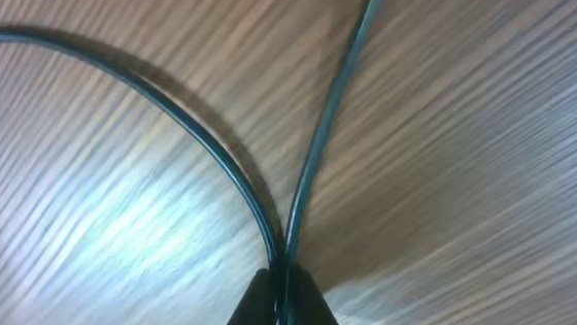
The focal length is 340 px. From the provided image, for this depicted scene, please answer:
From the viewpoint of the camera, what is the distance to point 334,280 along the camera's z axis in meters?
0.090

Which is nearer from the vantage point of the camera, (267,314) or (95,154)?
(267,314)

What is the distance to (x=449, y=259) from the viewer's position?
0.278 ft

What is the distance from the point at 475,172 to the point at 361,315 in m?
0.048

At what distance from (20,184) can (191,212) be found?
0.060 m

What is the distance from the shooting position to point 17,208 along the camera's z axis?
0.358ft

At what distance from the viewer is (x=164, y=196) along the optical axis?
0.096 meters

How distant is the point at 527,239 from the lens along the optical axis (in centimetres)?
8.0

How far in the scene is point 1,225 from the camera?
0.369ft

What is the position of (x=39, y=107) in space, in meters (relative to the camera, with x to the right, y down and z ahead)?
(-0.074, -0.016, 0.097)

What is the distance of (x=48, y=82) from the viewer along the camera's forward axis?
94 mm

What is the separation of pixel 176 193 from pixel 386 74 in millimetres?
64

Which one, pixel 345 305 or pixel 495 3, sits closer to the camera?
pixel 495 3

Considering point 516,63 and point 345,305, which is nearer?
point 516,63

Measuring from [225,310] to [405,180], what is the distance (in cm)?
6.6

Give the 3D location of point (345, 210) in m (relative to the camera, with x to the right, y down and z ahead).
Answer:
(0.015, 0.012, 0.085)

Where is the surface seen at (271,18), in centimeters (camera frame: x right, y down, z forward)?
(-0.4, -3.4, 7.8)

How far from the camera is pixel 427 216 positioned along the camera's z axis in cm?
8.3

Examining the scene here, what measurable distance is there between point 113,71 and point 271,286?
0.226 ft

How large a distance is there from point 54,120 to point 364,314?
0.105 metres

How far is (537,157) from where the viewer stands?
0.246 ft
